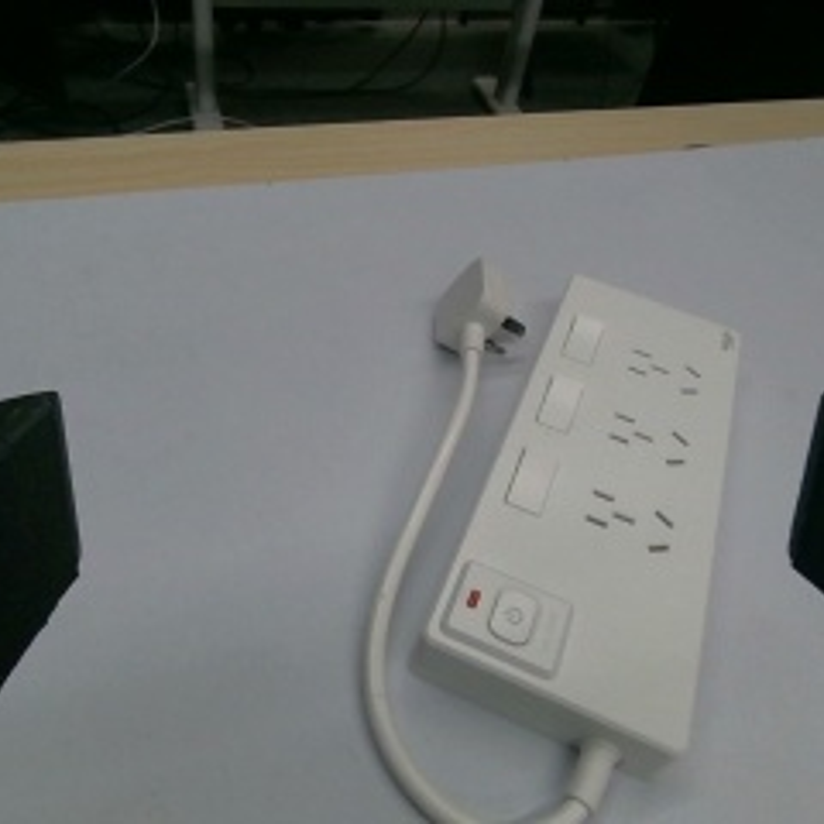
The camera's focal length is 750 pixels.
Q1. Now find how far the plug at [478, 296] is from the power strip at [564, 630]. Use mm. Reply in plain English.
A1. Taking depth into account, the power strip at [564, 630] and the plug at [478, 296] are 153 mm apart.

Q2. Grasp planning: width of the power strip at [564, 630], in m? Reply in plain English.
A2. A gripper closing on the power strip at [564, 630] needs an opening of about 0.083 m.

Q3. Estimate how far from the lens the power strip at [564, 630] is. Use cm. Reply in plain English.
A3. Along the camera's viewing axis, the power strip at [564, 630] is 24.1 cm out.

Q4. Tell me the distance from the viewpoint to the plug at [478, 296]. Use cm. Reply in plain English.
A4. The plug at [478, 296] appears at a camera distance of 33.3 cm.

